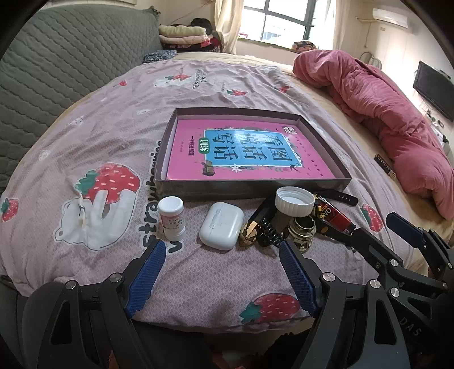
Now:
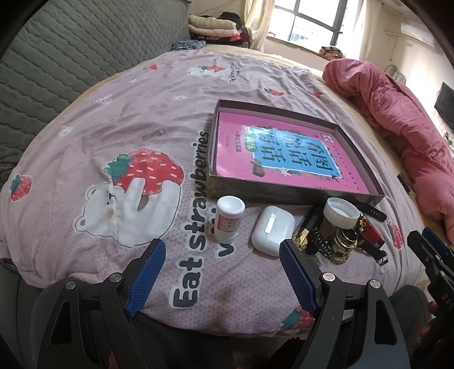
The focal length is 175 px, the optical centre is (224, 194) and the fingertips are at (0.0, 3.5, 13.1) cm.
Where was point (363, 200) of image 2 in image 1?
[329, 186]
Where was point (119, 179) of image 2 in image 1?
[87, 193]
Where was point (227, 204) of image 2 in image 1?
[166, 204]
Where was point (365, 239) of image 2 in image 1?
[329, 226]
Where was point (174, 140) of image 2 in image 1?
[135, 152]
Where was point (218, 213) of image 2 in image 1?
[160, 213]
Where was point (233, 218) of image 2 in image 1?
[172, 216]
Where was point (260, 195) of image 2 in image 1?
[210, 194]
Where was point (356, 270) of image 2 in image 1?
[322, 260]
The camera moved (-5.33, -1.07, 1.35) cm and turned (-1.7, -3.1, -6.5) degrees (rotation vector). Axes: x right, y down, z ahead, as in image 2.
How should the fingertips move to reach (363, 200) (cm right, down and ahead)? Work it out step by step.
Same point in image 1: (329, 186)
Lens distortion: too large to triangulate
Estimated depth ≈ 21.8 cm
Right of the camera ≈ 22.6 cm
Down from the camera ≈ 1.0 cm
Offset = (right, down, depth) - fingertips = (22.6, 1.0, 21.8) - (0.0, 3.5, 13.1) = (22.6, -2.5, 8.7) cm
If I closed now, would that point be between the fingertips? no
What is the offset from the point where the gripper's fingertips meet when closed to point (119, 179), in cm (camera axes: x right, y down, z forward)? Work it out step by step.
Same point in image 1: (87, 193)
Lens distortion: too large to triangulate
Estimated depth ≈ 20.3 cm
Right of the camera ≈ -13.9 cm
Down from the camera ≈ -2.0 cm
Offset = (right, down, depth) - fingertips = (-13.9, -2.0, 20.3) - (0.0, 3.5, 13.1) = (-13.9, -5.5, 7.2) cm
If I closed now, would that point be between the fingertips? no
